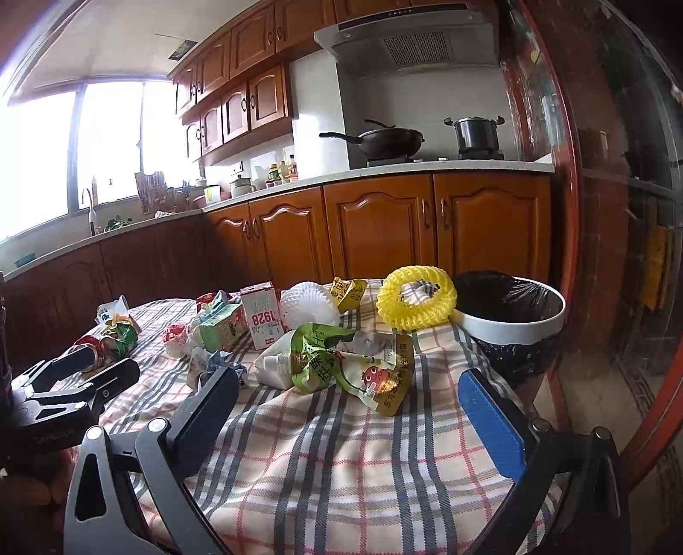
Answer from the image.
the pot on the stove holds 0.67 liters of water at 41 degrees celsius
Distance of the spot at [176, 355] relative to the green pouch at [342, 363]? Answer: 24.3 cm
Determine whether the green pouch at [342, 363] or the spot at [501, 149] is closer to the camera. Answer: The green pouch at [342, 363]
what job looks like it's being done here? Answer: it looks like trash is being picked up off the cloth, probably to go in the bin.
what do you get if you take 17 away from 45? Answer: you get 28.
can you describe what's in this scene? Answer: it's a kitchen with reddish-brown wooden cabinets, a range hood, and a wok and a pot on the stove. in front there's a plaid cloth covered in crumpled wrappers, small boxes and a yellow ring-shaped thing, with a bin at the right. black gripper jaws poke in from the bottom and left.
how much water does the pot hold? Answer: it holds 0.67 liters of water.
